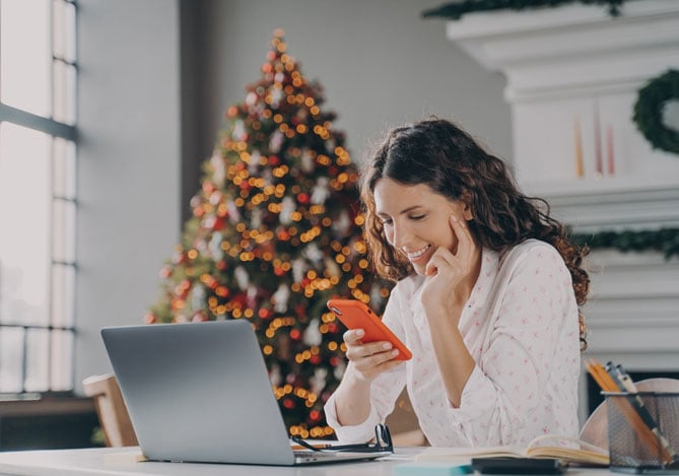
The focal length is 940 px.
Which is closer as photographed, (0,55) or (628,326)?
(628,326)

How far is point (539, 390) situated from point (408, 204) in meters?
0.43

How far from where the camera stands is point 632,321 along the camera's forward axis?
351cm

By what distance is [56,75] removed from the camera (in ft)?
15.6

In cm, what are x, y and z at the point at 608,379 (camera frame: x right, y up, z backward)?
(33, -17, -116)

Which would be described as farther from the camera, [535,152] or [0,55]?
[0,55]

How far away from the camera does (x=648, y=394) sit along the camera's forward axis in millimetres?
1110

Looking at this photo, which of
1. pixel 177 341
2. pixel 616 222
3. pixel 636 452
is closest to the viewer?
pixel 636 452

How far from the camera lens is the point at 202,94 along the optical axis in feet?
15.6

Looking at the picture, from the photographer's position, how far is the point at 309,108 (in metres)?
3.86

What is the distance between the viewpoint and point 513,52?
11.8ft

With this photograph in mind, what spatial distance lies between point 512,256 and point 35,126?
10.8 feet

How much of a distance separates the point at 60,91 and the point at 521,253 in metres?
3.58

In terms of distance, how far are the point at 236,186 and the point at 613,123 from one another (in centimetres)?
149

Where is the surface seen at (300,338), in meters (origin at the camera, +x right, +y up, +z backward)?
(-0.15, -0.39, -3.64)

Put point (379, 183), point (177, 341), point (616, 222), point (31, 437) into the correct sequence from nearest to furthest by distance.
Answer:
point (177, 341) → point (379, 183) → point (616, 222) → point (31, 437)

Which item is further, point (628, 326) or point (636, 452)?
point (628, 326)

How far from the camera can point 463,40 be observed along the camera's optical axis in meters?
3.67

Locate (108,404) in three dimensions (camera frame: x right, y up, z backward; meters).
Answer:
(-0.52, -0.37, -2.10)

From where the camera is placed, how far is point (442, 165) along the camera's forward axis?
5.99 feet

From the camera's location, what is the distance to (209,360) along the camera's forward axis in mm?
1287

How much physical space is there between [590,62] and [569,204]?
539 mm

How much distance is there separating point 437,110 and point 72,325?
2101mm
